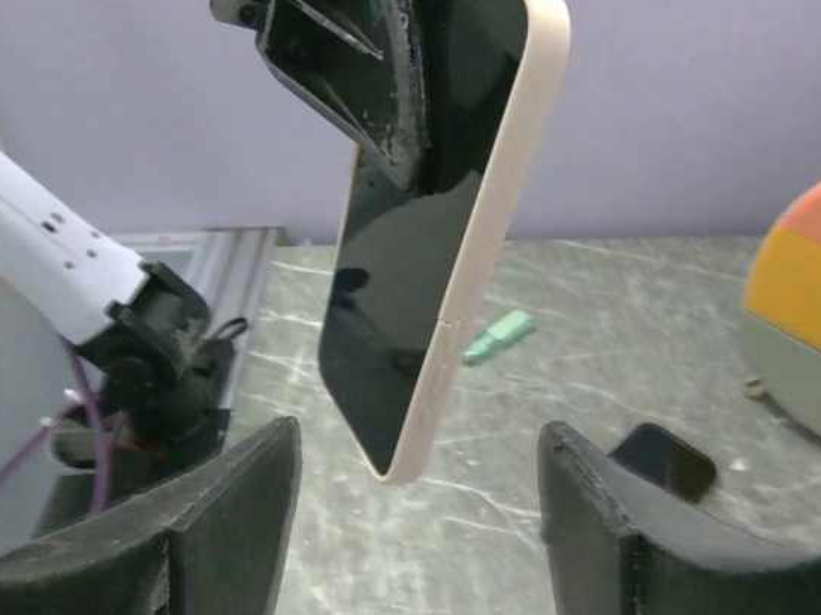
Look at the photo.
Q: Approach-axis distance from fingertips to the phone at [422, 232], please. Give it in centimetres. Round it.
A: Approximately 6 centimeters.
